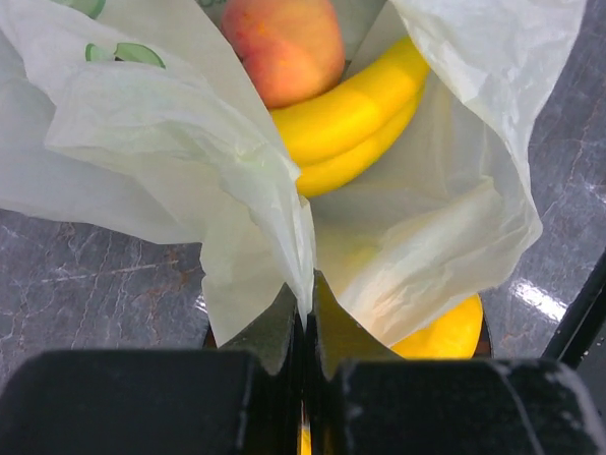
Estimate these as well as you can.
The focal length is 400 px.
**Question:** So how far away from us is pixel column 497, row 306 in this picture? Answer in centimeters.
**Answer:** 33.1 cm

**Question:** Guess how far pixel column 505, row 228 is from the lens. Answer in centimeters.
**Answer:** 19.8 cm

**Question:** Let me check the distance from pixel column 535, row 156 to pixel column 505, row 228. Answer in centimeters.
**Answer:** 16.8 cm

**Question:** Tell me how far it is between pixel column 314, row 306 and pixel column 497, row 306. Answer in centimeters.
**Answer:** 28.2 cm

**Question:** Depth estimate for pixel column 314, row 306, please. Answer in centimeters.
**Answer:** 10.5 cm

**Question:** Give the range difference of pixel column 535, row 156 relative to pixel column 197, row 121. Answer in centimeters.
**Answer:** 22.6 cm

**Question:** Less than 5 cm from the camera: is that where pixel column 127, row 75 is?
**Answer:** No

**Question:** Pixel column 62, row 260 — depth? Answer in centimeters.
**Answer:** 27.9 cm

